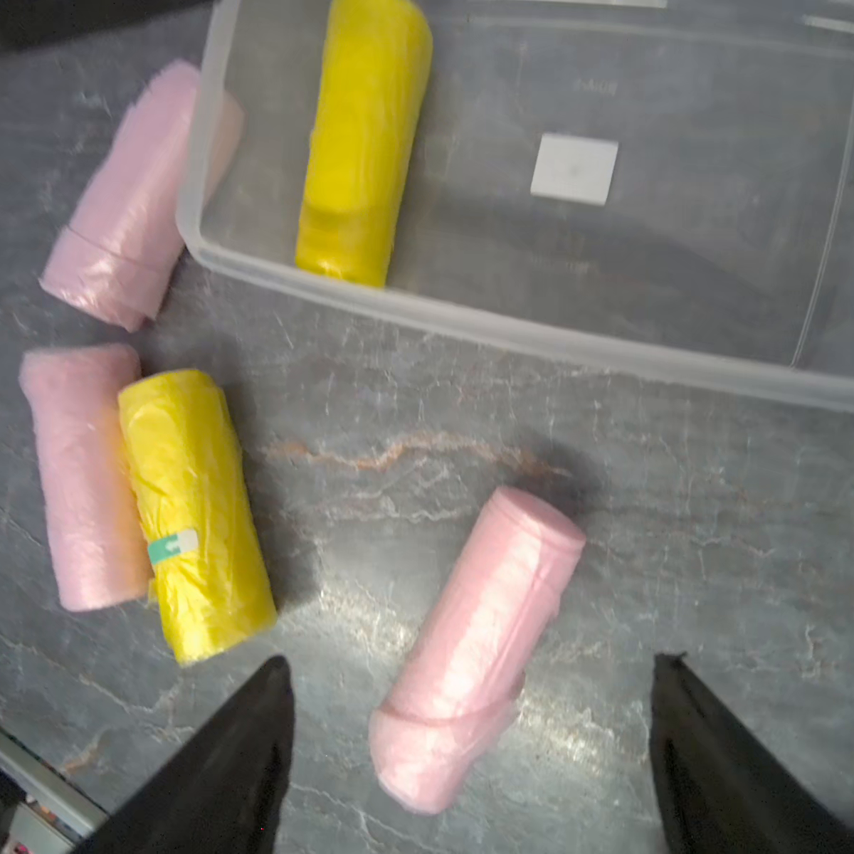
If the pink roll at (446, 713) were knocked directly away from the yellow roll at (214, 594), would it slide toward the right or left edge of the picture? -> right
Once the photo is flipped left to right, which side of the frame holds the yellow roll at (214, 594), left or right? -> right
